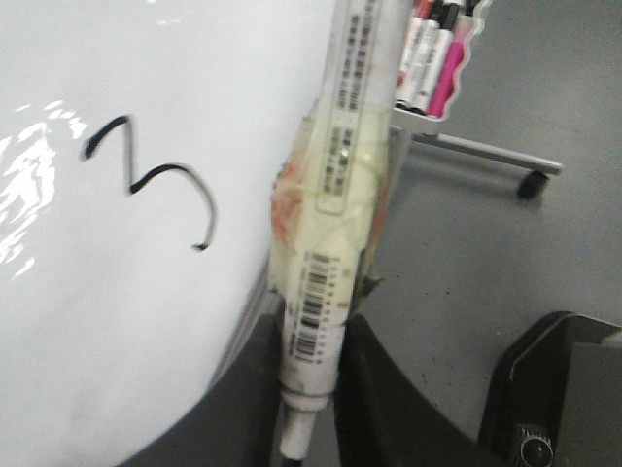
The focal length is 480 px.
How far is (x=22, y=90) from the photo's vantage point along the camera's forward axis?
19.3 cm

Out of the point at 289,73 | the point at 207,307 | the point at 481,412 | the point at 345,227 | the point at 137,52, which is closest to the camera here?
the point at 345,227

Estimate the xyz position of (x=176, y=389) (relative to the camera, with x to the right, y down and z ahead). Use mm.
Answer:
(-65, 84, 231)

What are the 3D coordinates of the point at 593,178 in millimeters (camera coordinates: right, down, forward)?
(658, -83, 1131)

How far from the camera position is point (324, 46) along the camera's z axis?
0.958ft

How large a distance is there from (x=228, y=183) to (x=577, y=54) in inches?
52.05

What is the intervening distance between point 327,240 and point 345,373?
27 mm

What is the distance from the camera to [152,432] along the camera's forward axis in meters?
0.224

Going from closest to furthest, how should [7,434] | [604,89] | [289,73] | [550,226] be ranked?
[7,434] → [289,73] → [550,226] → [604,89]

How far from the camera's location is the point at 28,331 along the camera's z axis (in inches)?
7.62

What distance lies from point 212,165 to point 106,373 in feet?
0.350

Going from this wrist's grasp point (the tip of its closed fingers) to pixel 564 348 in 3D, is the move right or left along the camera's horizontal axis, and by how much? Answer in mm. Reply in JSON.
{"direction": "right", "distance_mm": 444}

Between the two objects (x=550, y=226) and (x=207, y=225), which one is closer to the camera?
(x=207, y=225)

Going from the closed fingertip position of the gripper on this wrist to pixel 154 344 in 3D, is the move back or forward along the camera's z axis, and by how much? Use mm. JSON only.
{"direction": "forward", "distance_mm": 108}

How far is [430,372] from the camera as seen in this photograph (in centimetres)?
101.3

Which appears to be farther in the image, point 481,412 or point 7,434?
point 481,412

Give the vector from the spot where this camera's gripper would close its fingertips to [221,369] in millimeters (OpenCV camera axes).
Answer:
(-46, 46, 130)

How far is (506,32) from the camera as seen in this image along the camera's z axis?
4.363 feet

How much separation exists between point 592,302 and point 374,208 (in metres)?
1.108

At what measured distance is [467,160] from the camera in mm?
1196

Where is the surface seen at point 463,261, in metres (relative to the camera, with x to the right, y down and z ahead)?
(0.346, 0.108, 1.098)

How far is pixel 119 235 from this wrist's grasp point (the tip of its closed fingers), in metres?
0.133

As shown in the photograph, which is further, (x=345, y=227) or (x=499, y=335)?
(x=499, y=335)

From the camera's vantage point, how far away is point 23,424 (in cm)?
19.2

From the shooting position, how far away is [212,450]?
2.49 inches

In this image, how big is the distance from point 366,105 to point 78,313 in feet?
0.555

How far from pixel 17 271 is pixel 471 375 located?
97.2 centimetres
